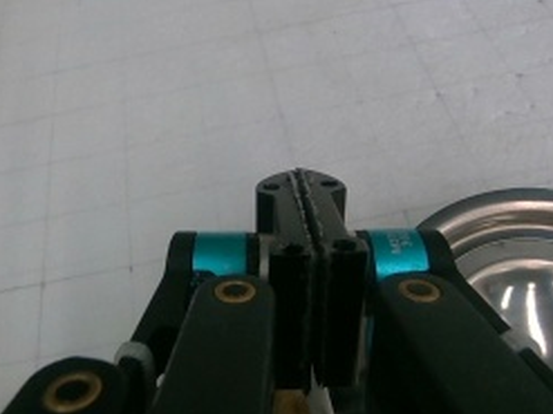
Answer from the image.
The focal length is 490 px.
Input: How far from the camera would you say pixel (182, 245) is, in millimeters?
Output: 82 millimeters
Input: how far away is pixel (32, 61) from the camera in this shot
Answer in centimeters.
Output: 16.9 centimeters
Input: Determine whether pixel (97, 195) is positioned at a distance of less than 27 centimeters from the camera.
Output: yes
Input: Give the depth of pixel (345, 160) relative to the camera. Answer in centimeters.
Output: 13.7 centimeters
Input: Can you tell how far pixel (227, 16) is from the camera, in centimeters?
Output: 17.3 centimeters
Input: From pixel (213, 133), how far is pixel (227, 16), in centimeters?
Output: 5.4 centimeters
